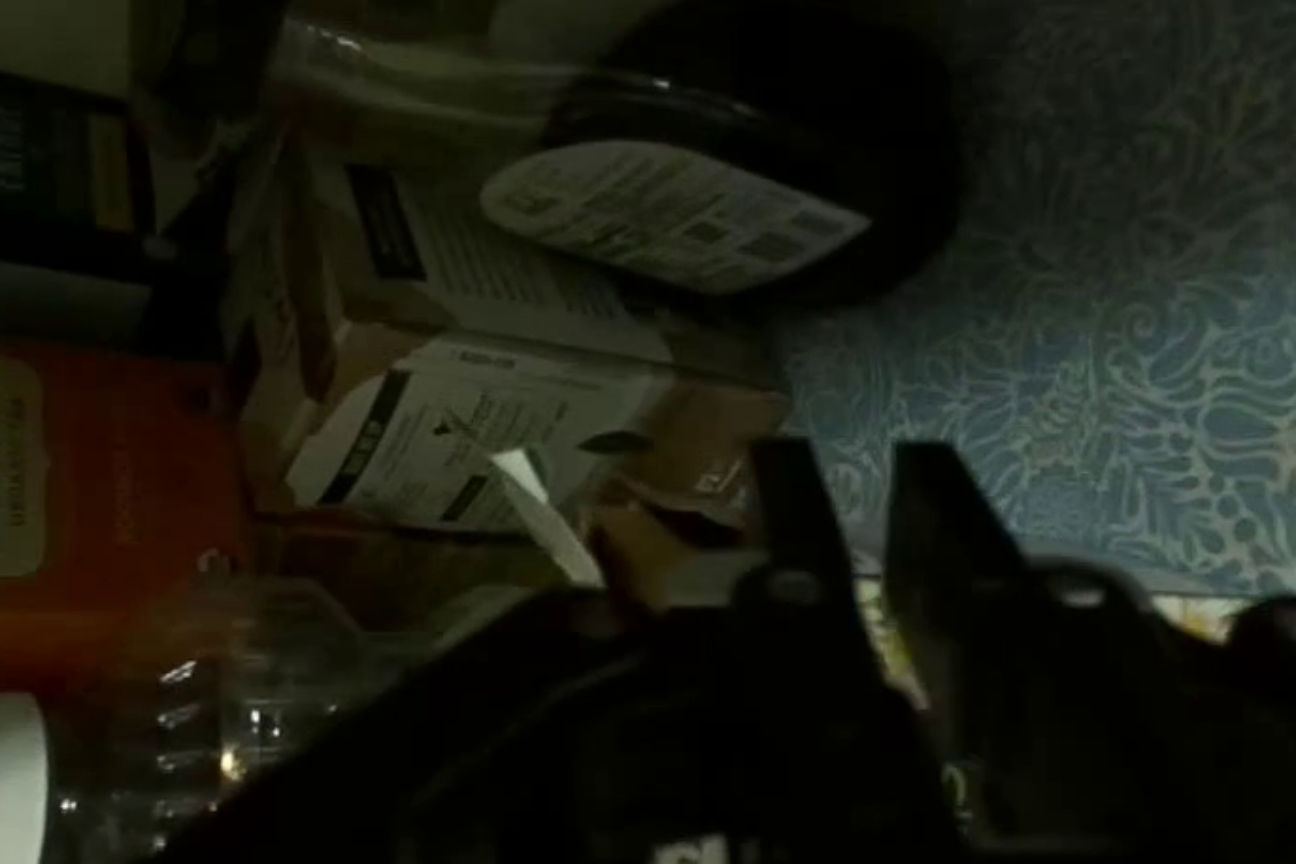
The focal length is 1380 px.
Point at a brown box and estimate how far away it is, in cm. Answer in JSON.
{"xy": [440, 344], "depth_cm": 32.2}
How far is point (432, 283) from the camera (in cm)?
33.0
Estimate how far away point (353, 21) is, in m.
0.276
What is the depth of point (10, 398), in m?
0.338
